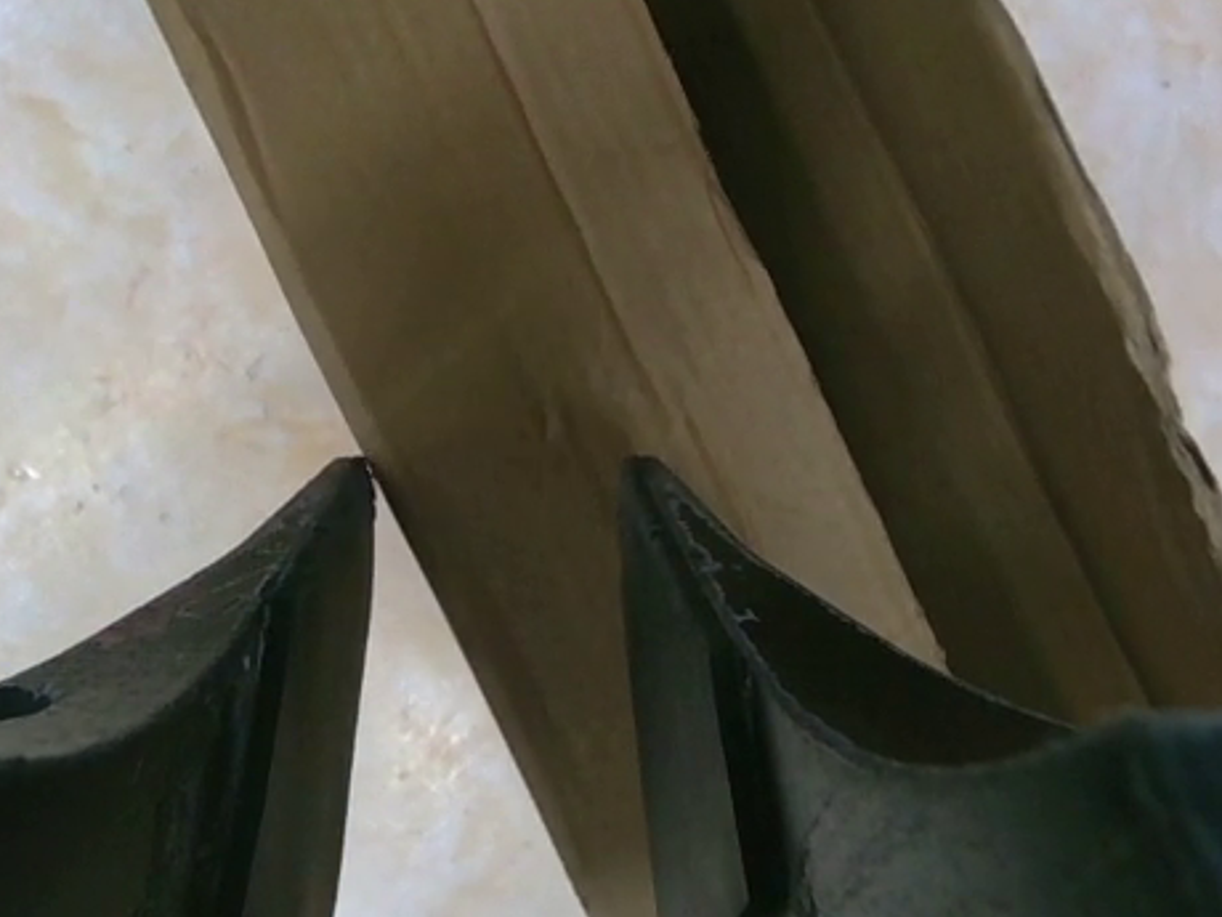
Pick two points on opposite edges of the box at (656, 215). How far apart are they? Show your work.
Actual size ~ 9.8 cm
Edge pixels: (328, 371), (1022, 43)
Size in the image = sqrt((1022 - 328)**2 + (371 - 43)**2) = 768 px
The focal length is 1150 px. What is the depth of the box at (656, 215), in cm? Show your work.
Distance from the camera = focal length * actual size / size in the image = 1150 * 9.8 / 768 = 14.7 cm
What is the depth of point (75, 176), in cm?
30.8
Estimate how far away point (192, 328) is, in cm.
31.3
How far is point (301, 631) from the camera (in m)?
0.097
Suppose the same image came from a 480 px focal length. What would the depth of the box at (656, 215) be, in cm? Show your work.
Distance from the camera = focal length * actual size / size in the image = 480 * 9.8 / 768 = 6.1 cm
